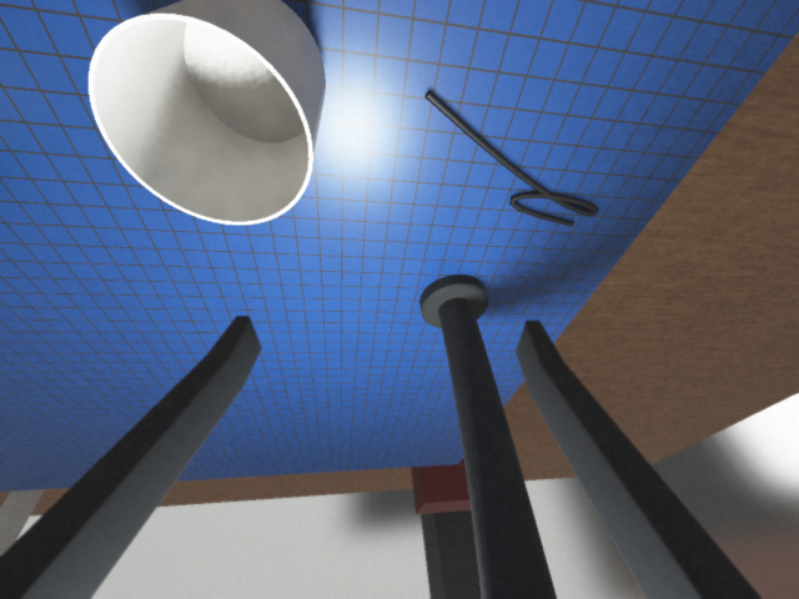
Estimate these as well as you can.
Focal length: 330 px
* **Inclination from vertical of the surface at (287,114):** 90 deg
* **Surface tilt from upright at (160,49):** 0 deg
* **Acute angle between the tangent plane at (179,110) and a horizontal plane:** 90 deg
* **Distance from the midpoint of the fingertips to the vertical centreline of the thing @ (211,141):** 3.2 inches
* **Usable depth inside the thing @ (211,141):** 4.5 inches
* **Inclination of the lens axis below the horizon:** 43 deg
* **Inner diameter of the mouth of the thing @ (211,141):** 3.7 inches
